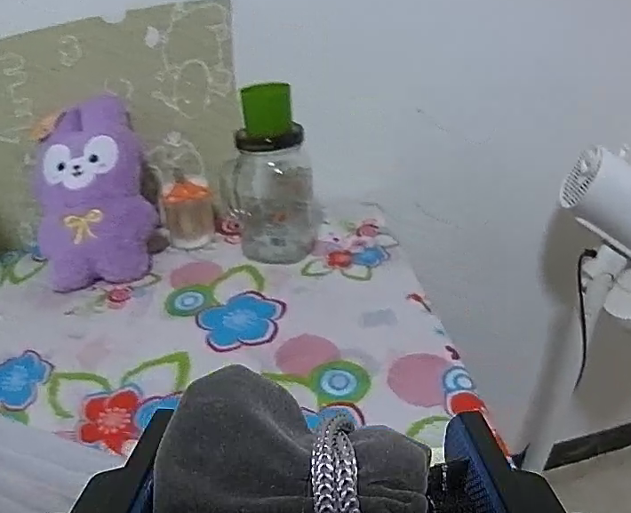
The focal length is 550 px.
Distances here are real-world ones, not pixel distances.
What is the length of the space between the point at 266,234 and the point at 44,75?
0.347m

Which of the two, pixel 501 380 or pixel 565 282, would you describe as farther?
pixel 501 380

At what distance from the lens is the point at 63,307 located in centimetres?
54.1

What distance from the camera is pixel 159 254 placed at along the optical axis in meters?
0.628

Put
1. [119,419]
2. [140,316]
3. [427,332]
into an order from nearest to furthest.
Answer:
1. [119,419]
2. [427,332]
3. [140,316]

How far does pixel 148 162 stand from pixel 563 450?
1.045 m

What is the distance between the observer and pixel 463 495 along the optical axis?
0.096 metres

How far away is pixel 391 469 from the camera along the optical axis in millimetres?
89

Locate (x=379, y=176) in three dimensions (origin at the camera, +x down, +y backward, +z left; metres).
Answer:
(-0.106, -0.716, -0.085)

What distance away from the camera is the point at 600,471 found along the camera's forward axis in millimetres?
1096

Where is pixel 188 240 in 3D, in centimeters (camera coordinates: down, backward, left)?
(-1.9, -63.7, 14.9)

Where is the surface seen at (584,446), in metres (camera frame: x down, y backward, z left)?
(0.435, -1.107, -0.625)

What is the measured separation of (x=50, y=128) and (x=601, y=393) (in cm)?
110.1

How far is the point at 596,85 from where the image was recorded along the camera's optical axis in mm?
689

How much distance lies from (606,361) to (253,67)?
856mm

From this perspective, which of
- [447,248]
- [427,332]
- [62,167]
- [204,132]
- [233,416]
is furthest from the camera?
[447,248]

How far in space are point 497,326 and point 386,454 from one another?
2.722 ft

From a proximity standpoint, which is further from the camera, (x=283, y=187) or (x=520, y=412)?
(x=520, y=412)

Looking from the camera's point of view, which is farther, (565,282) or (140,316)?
(565,282)

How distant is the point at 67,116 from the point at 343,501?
0.626m

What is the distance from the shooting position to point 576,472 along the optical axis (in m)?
1.105

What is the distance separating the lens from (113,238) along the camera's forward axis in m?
0.560

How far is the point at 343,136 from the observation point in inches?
26.95
